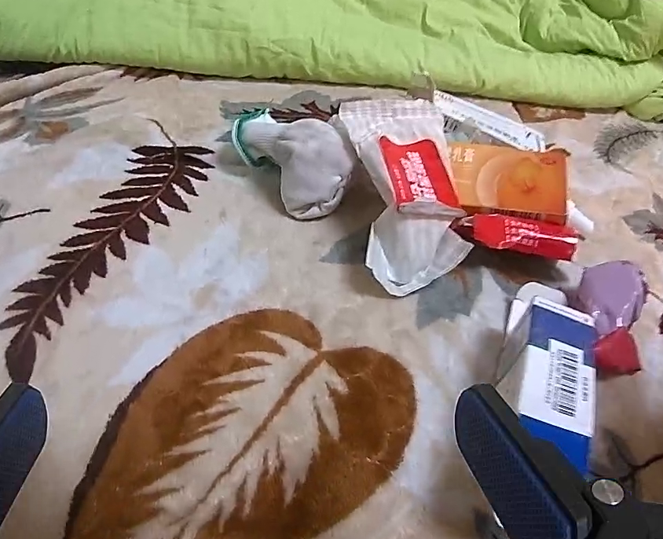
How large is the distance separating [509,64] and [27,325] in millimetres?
550

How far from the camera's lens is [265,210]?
0.999 feet

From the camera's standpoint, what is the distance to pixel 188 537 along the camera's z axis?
0.144 m

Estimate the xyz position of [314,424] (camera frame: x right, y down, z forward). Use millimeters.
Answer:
(-6, 64, 192)

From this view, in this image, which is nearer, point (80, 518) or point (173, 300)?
point (80, 518)

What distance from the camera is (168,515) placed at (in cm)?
14.9

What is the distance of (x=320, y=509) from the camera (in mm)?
163

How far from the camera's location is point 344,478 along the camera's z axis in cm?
17.5

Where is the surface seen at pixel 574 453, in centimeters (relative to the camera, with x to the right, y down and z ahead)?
(9.1, 6.7, 15.2)

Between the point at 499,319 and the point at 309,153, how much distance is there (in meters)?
0.147

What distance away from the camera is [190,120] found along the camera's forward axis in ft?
1.267

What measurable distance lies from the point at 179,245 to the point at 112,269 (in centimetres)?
4.2

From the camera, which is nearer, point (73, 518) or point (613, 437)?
point (73, 518)

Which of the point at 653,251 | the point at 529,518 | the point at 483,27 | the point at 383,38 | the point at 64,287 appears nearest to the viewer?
the point at 529,518

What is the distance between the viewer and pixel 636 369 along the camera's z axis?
23.1 centimetres

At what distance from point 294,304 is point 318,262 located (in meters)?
0.037

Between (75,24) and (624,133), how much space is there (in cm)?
66.8

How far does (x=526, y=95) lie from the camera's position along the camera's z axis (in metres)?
0.522

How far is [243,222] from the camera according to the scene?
0.954 ft

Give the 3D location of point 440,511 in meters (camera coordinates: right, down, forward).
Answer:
(0.045, 0.093, 0.168)

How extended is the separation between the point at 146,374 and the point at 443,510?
5.33 inches

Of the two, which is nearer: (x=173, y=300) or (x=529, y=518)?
(x=529, y=518)

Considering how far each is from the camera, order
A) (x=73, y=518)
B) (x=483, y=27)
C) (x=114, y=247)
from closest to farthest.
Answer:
(x=73, y=518) < (x=114, y=247) < (x=483, y=27)
